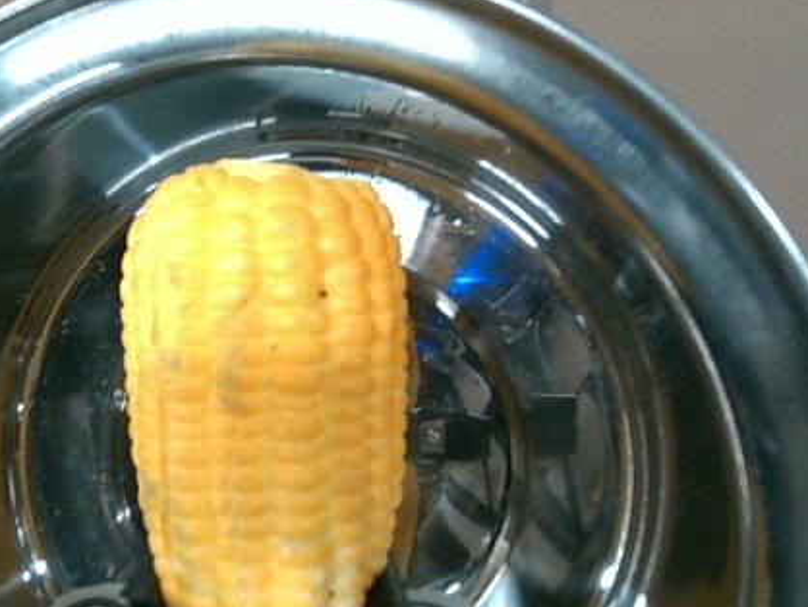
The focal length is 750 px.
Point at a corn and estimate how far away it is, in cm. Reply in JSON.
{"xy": [261, 289], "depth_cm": 11.3}
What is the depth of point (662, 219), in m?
0.144
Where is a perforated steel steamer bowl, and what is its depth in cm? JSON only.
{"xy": [644, 443], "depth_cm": 17.5}
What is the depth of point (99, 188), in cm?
19.3
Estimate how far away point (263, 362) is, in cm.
11.4
